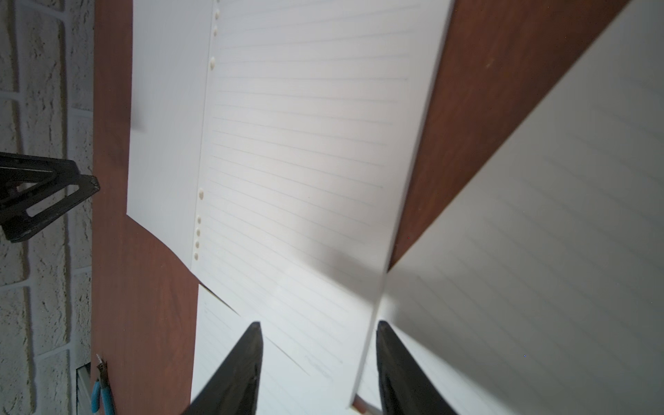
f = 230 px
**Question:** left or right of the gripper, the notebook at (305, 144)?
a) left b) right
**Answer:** a) left

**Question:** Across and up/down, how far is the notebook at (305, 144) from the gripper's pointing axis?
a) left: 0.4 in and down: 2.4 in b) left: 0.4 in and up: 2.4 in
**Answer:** b) left: 0.4 in and up: 2.4 in

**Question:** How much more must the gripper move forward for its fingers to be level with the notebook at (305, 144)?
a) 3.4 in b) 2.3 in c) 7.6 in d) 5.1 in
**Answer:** b) 2.3 in

